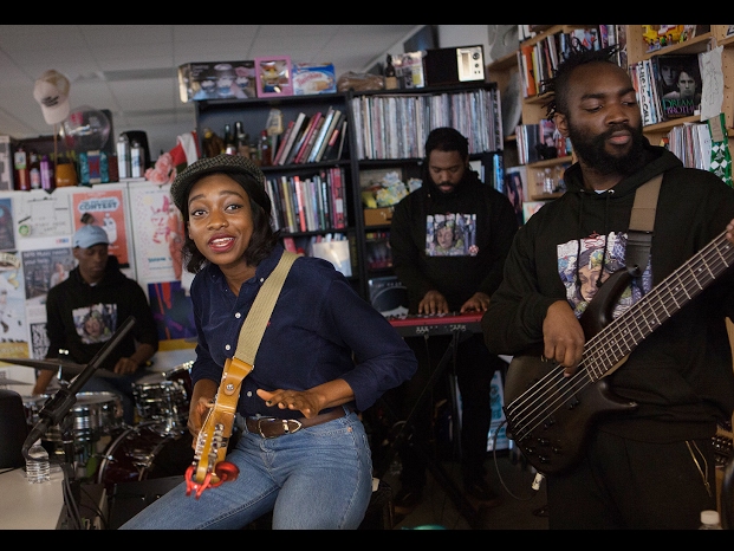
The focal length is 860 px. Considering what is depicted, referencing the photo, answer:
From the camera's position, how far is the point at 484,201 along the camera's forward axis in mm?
4679

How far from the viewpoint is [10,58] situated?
26.0 feet

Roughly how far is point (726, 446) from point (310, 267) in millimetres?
2062

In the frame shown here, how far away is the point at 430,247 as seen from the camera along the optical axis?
4.70 metres

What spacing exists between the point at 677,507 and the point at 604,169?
2.94 feet

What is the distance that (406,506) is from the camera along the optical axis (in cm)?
437

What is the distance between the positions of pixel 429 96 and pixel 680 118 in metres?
2.11

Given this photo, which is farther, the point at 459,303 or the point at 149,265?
the point at 149,265

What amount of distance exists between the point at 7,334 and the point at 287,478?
4084 millimetres

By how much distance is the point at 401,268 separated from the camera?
15.4ft

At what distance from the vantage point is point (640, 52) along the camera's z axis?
3.95 m

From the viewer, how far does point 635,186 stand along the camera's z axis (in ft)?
7.50

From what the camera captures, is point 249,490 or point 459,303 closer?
point 249,490

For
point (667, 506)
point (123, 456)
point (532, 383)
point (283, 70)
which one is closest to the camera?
point (667, 506)

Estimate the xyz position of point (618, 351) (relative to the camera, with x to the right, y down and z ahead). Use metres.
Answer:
(0.65, 0.20, 2.21)

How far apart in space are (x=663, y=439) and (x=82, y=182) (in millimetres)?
4566

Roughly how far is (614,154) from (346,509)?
3.81 feet

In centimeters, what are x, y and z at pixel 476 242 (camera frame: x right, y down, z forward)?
(59, -17, 464)

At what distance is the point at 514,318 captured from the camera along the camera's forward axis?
2.44m

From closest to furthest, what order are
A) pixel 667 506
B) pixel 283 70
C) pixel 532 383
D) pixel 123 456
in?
pixel 667 506, pixel 532 383, pixel 123 456, pixel 283 70

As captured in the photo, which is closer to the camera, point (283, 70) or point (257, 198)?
point (257, 198)

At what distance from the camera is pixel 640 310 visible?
2178mm

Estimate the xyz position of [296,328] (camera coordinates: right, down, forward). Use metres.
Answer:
(-0.19, 0.14, 2.29)
